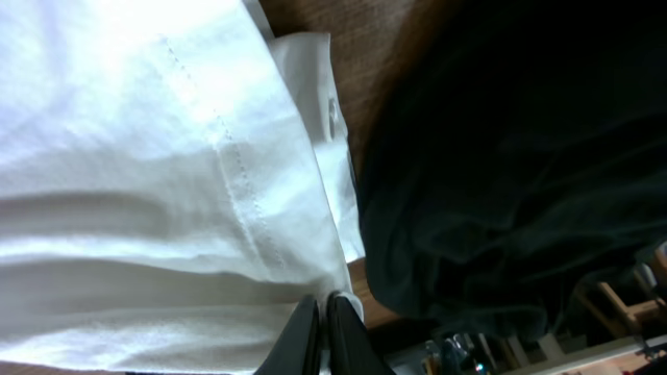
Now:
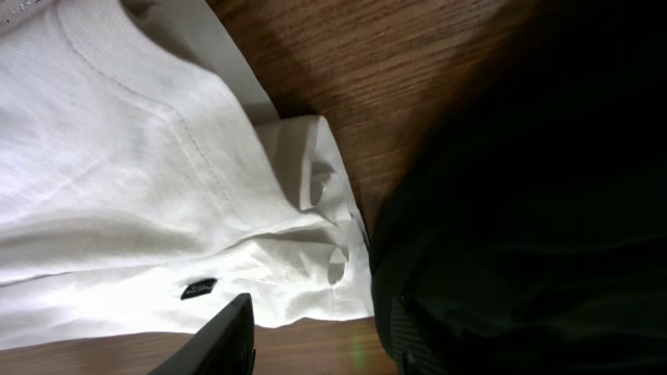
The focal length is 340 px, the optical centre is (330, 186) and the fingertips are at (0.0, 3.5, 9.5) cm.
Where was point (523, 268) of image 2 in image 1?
[525, 164]
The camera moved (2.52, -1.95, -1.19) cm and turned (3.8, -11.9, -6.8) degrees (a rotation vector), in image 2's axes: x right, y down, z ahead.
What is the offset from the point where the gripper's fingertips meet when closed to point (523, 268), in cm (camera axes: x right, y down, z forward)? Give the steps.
In image 1: (525, 164)
Lens distortion: small
Corrected for the turn = (525, 164) rotated by (-3.8, 11.9, 6.8) degrees = (633, 217)
Parallax in x = 633 − 523 = 110 px
Pixels from centre = 633 − 330 = 303 px
Depth = (focal length × move right − pixels from centre × move ahead) ÷ parallax = (340 × 2.52 − 303 × (-1.19)) ÷ 110 = (856.8 − (-360.57)) ÷ 110 = 1217.37 ÷ 110 = 11.1 cm
Right of the camera = (x − centre x) × depth ÷ focal length = (523 − 330) × 11.1 ÷ 340 = 6.3 cm
Down from the camera = (y − centre y) × depth ÷ focal length = (268 − 186) × 11.1 ÷ 340 = 2.7 cm
Offset = (right, down, depth) − fingertips = (6.3, 2.7, 11.1) − (0.0, 3.5, 9.5) = (6.3, -0.8, 1.6) cm
Is that point where the fingertips would close? no
